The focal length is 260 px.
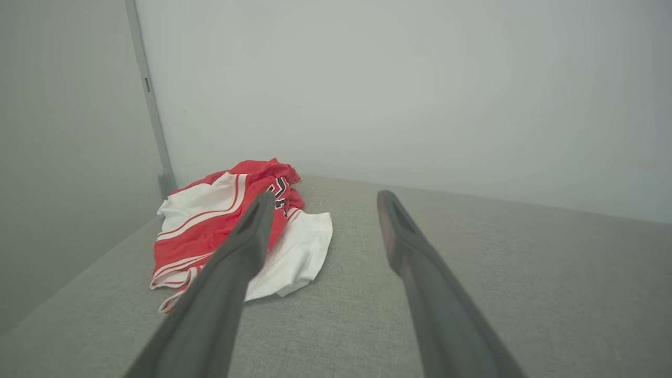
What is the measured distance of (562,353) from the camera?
21.2cm

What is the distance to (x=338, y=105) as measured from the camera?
0.642m

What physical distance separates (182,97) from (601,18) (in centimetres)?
99.4

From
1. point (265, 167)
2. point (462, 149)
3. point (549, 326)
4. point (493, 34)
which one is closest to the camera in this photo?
point (549, 326)

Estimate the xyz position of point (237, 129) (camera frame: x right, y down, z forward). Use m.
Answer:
(-0.278, -0.148, 0.733)

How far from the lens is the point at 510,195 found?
639 mm

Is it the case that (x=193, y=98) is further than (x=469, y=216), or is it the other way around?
(x=193, y=98)

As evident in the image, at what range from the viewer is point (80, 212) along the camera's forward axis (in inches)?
22.77

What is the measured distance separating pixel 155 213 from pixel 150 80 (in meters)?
0.405

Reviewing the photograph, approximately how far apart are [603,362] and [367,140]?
0.550 metres

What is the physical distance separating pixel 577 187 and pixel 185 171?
1109 mm

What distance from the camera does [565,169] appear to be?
58.6 cm

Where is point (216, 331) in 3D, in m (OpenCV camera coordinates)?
(-0.028, 0.035, 0.059)

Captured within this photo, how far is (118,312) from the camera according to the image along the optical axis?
0.245 m

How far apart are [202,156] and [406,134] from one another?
0.615 m

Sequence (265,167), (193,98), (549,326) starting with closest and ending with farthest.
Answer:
(549,326)
(265,167)
(193,98)

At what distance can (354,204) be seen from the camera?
0.427 m

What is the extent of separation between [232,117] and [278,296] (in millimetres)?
593

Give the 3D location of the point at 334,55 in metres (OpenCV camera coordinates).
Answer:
(-0.001, -0.295, 0.598)

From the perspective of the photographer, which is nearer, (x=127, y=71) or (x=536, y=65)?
(x=536, y=65)

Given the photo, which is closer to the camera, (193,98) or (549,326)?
(549,326)

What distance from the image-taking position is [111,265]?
30.6 cm

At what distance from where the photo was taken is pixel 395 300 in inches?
10.16
